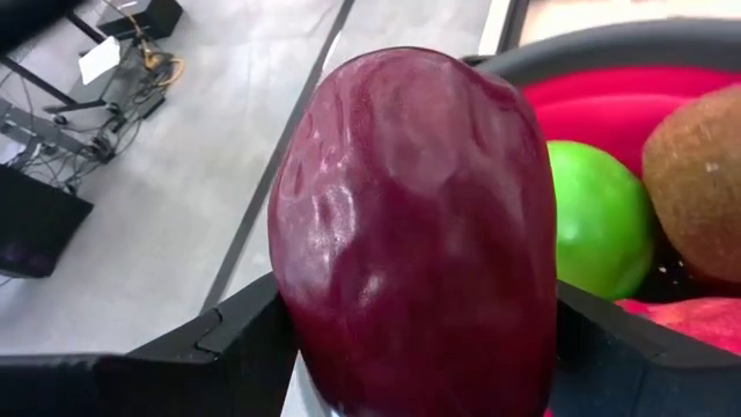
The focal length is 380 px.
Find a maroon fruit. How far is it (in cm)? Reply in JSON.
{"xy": [423, 232], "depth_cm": 6.6}
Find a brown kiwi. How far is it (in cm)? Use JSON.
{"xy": [695, 184], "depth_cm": 11.9}
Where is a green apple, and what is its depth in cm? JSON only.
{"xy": [600, 218], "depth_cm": 13.0}
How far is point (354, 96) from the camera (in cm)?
7.3
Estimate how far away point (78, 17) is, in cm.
254.2
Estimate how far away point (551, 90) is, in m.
0.17
